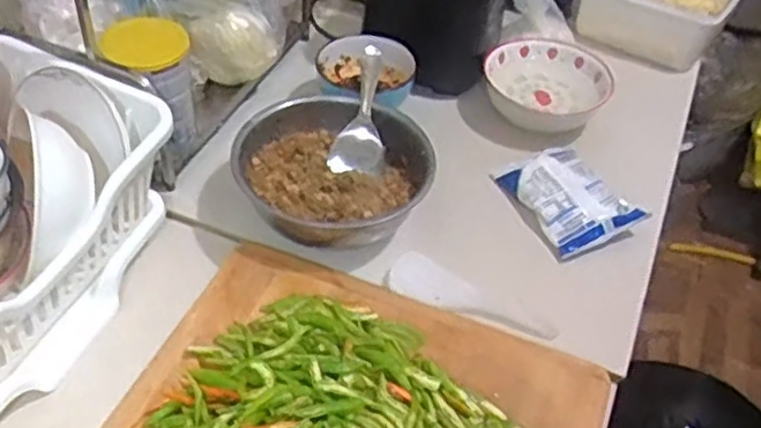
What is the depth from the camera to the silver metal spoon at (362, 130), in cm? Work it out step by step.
Opposite edges: (376, 47), (333, 173)
Physical span parallel to the image plane ≈ 17.3 cm
Apparent span = √((376 − 333)² + (173 − 47)²) = 133 px
Focal length ≈ 740 px
Distance from the camera = focal length × physical span / apparent span = 740 × 17.3 / 133 = 96.3 cm
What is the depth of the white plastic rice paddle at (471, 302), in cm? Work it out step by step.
Opposite edges: (386, 272), (557, 331)
Physical span parallel to the image plane ≈ 20.8 cm
Apparent span = √((557 − 386)² + (331 − 272)²) = 181 px
Distance from the camera = focal length × physical span / apparent span = 740 × 20.8 / 181 = 85.0 cm
